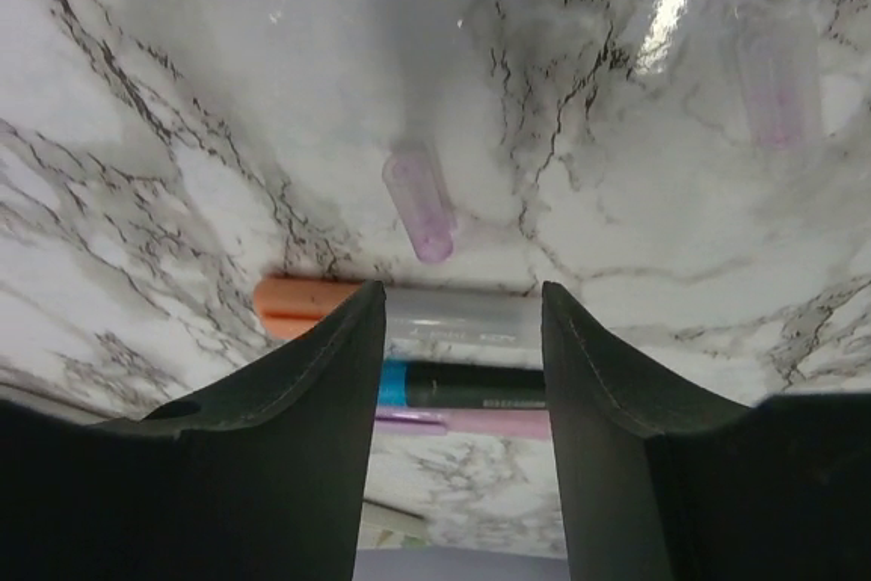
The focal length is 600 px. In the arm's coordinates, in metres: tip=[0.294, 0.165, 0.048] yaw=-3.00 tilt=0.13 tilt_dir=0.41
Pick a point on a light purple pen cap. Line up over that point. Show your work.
Light purple pen cap: pixel (408, 172)
Where the gripper would land: (481, 190)
Offset right in the picture ~ -0.021 m
Offset up in the picture ~ 0.006 m
Picture right, in the arm's axes = (cos(yaw), sin(yaw)) = (cos(-3.00), sin(-3.00)) = (-0.990, -0.141)
Picture up, in the arm's axes = (-sin(yaw), cos(yaw)) = (0.141, -0.990)
Move = offset right * picture right + offset up * picture up = -0.021 * (-0.990, -0.141) + 0.006 * (0.141, -0.990) = (0.022, -0.003) m
Goal = tip + move = (0.294, 0.165) + (0.022, -0.003) = (0.316, 0.162) m
Distance to move = sqrt(0.022**2 + (-0.003)**2) = 0.022 m
Lined up before the move (within 0.02 m)? 0.022 >= 0.02, so no
